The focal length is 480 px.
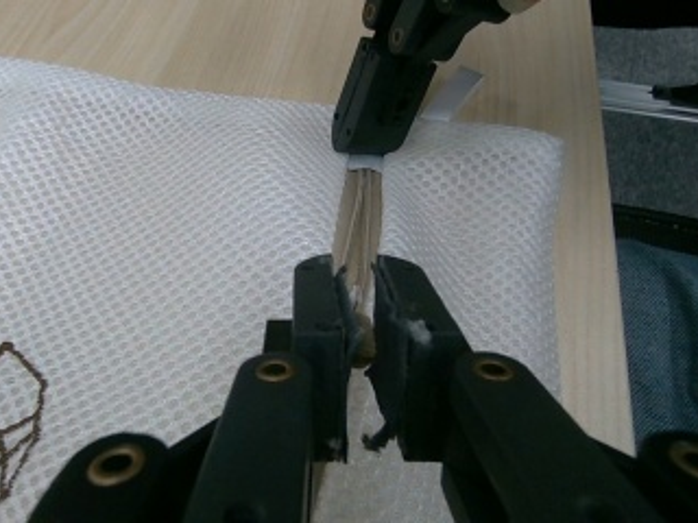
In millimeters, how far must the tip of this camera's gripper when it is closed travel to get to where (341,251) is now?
47

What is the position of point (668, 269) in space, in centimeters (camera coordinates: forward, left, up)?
(23.6, -15.2, -0.4)

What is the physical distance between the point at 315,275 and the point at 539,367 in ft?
0.293

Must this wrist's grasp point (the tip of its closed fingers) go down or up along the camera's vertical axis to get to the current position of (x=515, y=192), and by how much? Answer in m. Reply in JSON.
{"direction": "up", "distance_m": 0.031}

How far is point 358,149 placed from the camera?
6.91 inches

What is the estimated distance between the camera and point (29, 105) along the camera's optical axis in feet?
0.602

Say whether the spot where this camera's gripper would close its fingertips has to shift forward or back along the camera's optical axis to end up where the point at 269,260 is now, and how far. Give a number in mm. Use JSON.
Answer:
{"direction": "forward", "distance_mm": 46}

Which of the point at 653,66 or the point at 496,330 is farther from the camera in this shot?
the point at 653,66

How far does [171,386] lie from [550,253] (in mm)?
134

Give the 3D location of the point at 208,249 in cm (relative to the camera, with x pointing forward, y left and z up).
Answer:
(16.2, 4.9, 0.4)

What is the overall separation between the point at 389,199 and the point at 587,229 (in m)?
0.074

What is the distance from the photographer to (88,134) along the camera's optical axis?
0.182m

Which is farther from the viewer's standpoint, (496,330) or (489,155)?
(489,155)

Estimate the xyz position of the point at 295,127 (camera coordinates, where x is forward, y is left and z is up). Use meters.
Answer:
(0.187, 0.021, 0.053)

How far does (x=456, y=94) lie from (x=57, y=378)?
0.567ft

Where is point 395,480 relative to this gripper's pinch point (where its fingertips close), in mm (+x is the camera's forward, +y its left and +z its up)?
(4, -10, -47)

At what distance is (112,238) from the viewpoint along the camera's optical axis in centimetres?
16.3

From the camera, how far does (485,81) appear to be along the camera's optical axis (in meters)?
0.213

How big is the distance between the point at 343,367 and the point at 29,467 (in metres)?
0.109

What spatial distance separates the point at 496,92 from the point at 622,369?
0.123 metres

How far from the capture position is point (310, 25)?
229 mm

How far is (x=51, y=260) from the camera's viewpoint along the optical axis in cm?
15.6

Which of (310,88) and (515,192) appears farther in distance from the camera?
(310,88)

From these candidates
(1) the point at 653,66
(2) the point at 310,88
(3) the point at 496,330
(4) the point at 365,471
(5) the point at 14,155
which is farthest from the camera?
(1) the point at 653,66

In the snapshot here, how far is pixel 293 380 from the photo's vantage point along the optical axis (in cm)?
6.8

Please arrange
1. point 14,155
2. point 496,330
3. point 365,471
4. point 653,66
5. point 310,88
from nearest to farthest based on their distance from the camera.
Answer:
point 365,471 < point 496,330 < point 14,155 < point 310,88 < point 653,66

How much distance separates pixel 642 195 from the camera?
1.066 metres
